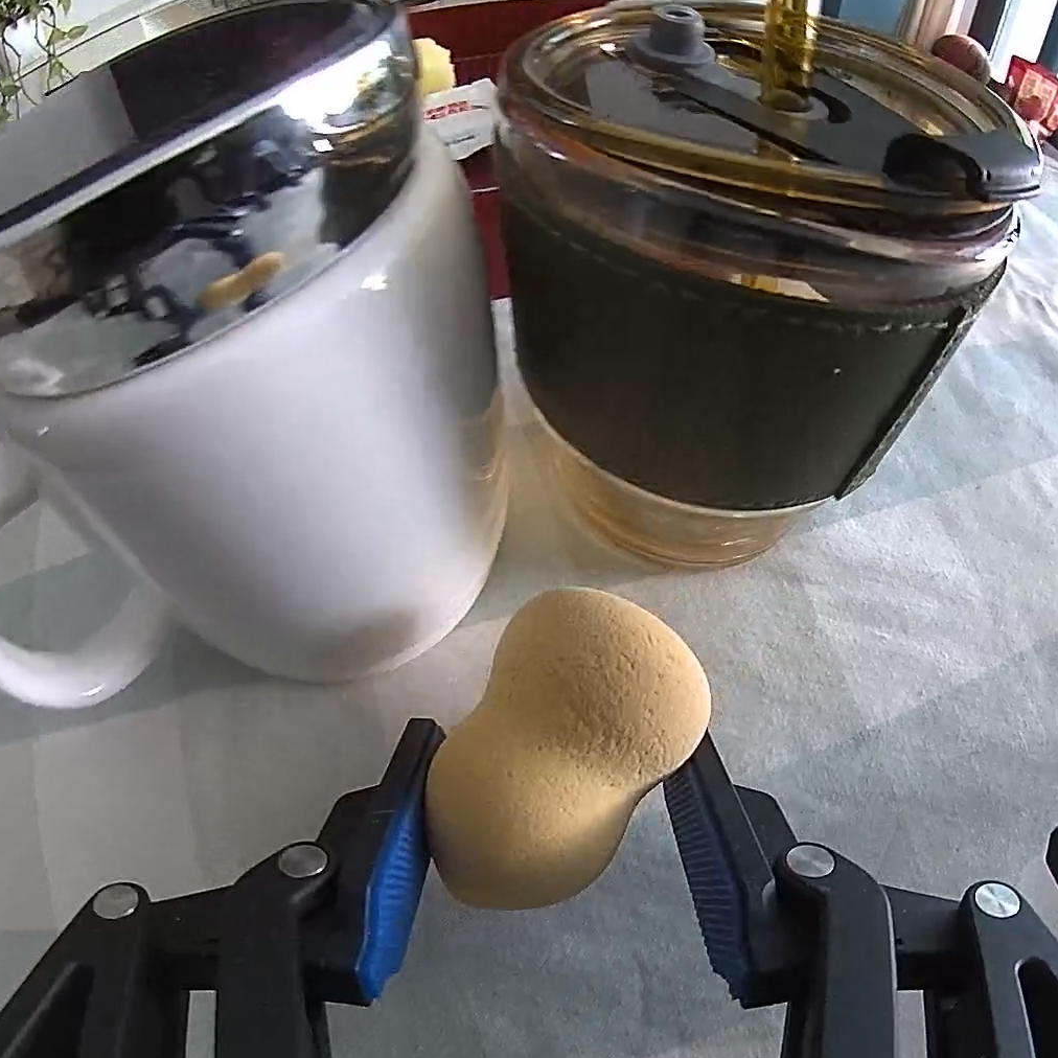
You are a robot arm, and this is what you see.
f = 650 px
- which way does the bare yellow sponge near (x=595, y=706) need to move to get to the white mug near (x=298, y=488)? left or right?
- left
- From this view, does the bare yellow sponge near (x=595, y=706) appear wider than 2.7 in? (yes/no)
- no
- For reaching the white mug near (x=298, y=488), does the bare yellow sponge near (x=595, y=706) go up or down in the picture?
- up
